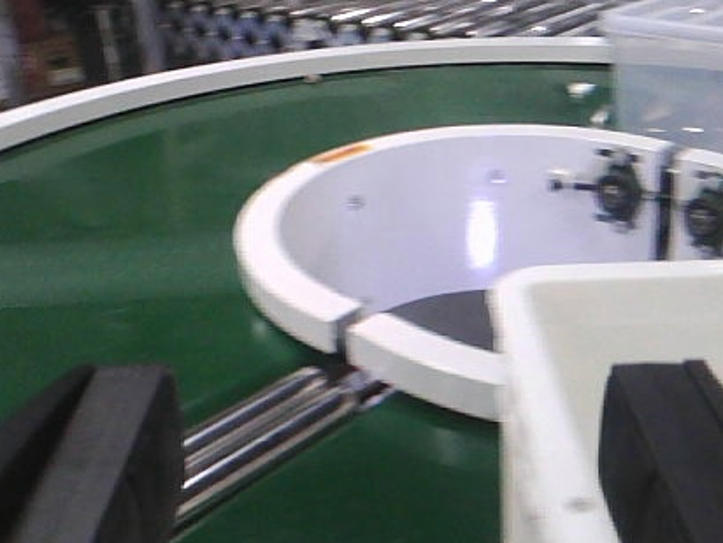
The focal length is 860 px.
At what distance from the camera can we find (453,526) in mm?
562

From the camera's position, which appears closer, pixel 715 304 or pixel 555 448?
pixel 555 448

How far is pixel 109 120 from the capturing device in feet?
4.614

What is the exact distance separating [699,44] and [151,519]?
42.38 inches

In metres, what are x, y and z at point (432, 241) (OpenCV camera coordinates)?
(0.095, -0.040, 1.169)

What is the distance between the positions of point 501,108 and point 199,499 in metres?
0.920

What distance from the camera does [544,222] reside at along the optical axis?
3.797ft

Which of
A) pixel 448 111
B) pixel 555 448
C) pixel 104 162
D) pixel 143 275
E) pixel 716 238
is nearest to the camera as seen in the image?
pixel 555 448

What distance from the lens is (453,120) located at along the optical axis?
1321mm

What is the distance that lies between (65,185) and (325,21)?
131.1cm

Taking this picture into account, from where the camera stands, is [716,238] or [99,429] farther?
[716,238]

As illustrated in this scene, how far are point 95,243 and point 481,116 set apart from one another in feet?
2.057

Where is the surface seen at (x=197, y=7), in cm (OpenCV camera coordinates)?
(-51.1, -81.7, 264.6)

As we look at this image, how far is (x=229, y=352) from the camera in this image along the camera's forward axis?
0.762 metres

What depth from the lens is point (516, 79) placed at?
1509 millimetres

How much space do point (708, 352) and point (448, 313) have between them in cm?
80.0

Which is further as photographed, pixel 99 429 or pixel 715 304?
pixel 715 304

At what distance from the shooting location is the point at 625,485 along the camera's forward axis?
0.109m

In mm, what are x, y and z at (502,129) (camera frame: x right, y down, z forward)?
(188, -190, 1143)

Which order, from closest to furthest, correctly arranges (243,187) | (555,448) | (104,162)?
(555,448) < (243,187) < (104,162)

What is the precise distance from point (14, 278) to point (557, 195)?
26.15 inches

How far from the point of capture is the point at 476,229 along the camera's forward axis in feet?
3.856

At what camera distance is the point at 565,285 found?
1.218ft
